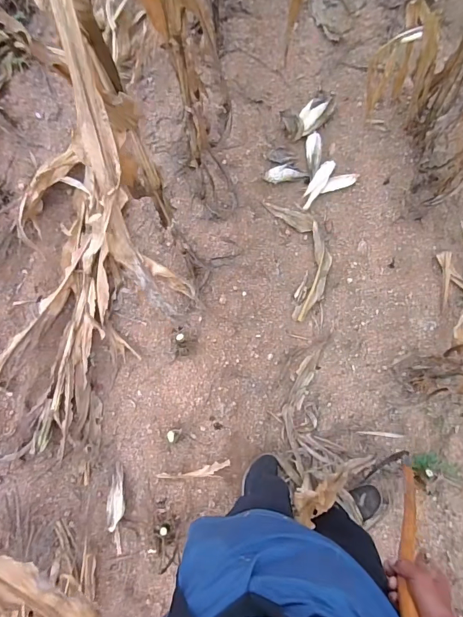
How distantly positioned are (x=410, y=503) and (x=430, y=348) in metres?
0.776

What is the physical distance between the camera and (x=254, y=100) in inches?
66.05

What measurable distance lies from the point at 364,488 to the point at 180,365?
2.540ft

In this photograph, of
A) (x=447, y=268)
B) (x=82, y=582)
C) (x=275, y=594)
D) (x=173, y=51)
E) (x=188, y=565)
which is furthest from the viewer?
(x=447, y=268)

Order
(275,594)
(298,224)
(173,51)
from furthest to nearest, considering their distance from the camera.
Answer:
(298,224) > (173,51) > (275,594)

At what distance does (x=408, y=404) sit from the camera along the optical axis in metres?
1.322

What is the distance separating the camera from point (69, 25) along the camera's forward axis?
1.434ft

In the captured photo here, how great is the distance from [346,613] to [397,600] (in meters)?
0.247

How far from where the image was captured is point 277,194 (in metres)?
1.668

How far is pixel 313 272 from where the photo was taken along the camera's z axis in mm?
1588

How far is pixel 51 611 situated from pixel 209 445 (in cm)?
78.0

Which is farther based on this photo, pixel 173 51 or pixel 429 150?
pixel 429 150

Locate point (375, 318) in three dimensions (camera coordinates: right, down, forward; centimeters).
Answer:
(55.2, 4.4, 145.1)

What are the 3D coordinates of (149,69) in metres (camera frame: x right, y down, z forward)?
(-0.361, -1.053, 1.801)

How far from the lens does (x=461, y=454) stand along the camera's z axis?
53.20 inches

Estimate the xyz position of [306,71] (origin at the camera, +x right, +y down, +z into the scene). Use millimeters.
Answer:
(343, -1067, 1818)

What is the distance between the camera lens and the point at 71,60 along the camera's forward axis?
0.437m

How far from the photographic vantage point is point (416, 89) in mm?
1400

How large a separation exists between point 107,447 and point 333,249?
116.5cm

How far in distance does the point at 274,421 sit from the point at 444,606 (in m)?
0.905

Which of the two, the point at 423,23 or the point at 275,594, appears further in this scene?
the point at 423,23

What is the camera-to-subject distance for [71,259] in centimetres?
151.6

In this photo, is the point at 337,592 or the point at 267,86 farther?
the point at 267,86
